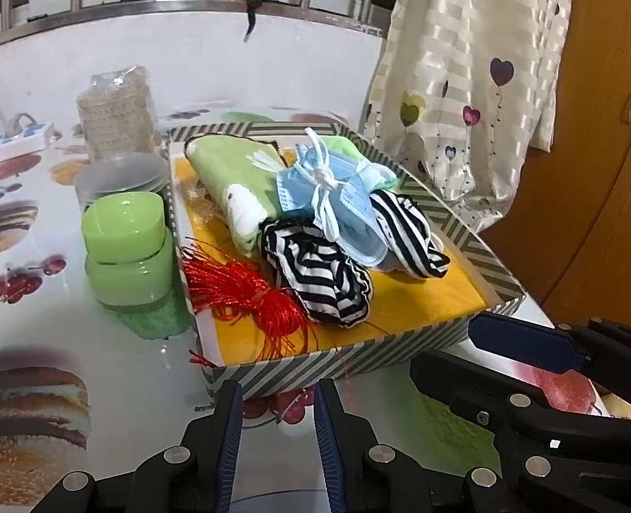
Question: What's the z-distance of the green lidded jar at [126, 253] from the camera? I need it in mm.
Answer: That's 157mm.

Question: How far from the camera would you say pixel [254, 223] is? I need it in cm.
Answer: Depth: 19.9cm.

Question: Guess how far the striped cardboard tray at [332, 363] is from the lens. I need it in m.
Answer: It's roughly 0.159m from the lens.

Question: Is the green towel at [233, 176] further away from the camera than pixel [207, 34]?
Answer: No.

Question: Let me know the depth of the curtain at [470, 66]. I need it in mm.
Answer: The curtain at [470, 66] sits about 633mm away.

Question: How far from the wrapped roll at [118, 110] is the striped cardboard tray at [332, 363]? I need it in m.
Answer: 0.233m

